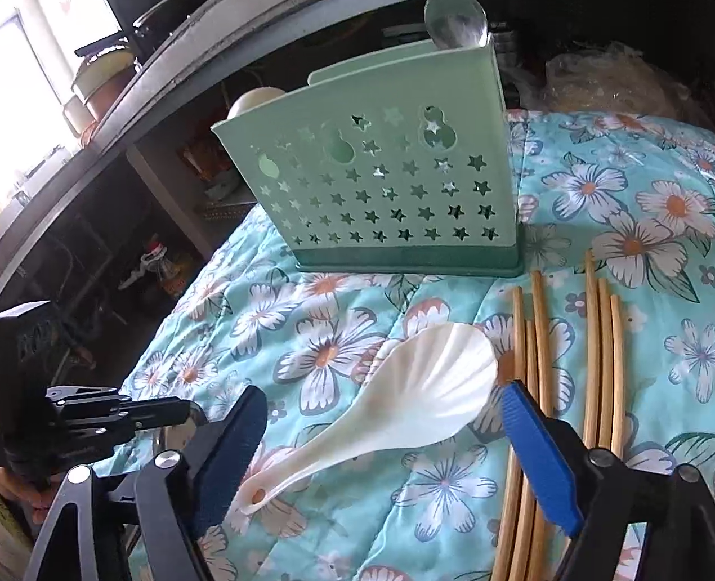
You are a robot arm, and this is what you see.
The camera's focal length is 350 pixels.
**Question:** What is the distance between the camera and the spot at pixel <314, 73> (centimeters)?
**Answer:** 21.4 cm.

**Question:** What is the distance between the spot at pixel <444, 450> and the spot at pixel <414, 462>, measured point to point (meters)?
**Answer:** 0.016 m.

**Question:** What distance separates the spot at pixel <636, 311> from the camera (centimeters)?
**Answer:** 13.9 cm.

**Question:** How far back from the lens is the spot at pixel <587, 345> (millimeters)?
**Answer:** 144 mm.

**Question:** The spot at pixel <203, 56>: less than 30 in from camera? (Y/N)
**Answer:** Y.

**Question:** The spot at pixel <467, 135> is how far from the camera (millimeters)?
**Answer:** 153 mm.

